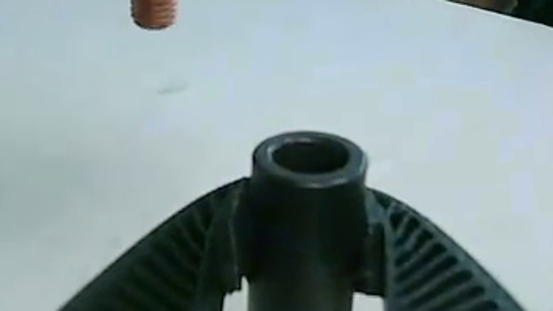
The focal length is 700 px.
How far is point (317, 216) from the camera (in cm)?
11.7
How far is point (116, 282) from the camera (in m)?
0.101
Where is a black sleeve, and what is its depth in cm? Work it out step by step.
Pixel: (303, 246)
Opposite edges: (236, 238), (366, 257)
Apparent span = sqrt((366 - 236)^2 + (257 - 238)^2) = 131 px
Actual span ≈ 2.3 cm
Distance = focal length * actual span / apparent span = 700 * 2.3 / 131 = 12.3 cm
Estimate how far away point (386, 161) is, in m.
0.356
